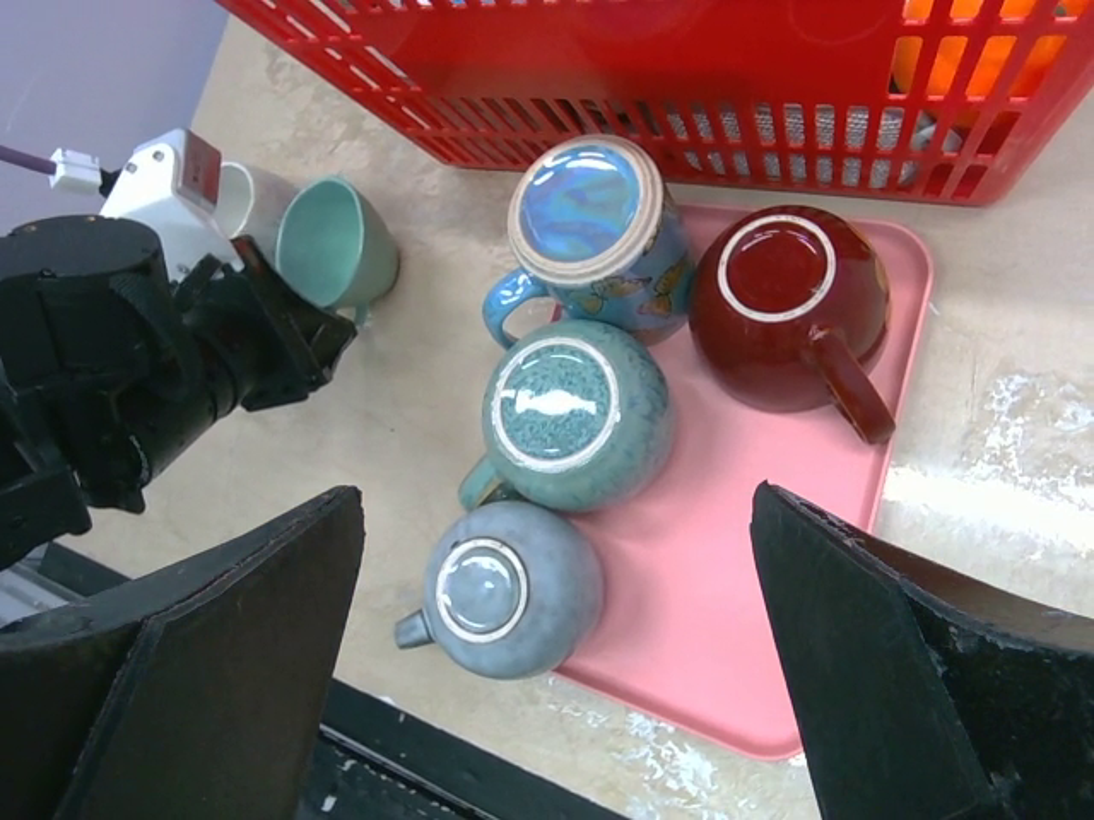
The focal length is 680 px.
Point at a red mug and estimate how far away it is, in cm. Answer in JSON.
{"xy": [792, 286], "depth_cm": 32.2}
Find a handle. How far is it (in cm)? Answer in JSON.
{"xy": [852, 392], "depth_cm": 32.7}
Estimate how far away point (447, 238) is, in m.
0.511
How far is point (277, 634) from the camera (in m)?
0.105
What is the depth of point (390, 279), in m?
0.505
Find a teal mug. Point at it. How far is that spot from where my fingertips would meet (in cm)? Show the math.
Where the fingertips would meet: at (554, 501), depth: about 14.9 cm
Teal mug: at (335, 246), depth: about 50.9 cm
Ahead = object depth - fingertip depth = 50.9 - 14.9 = 36.0 cm
Right of the fingertips: about -16.9 cm
Down from the fingertips: about -15.0 cm
Straight-line distance = sqrt(ahead^2 + right^2 + down^2) = sqrt(36.0^2 + (-16.9)^2 + (-15.0)^2) = 42.5 cm
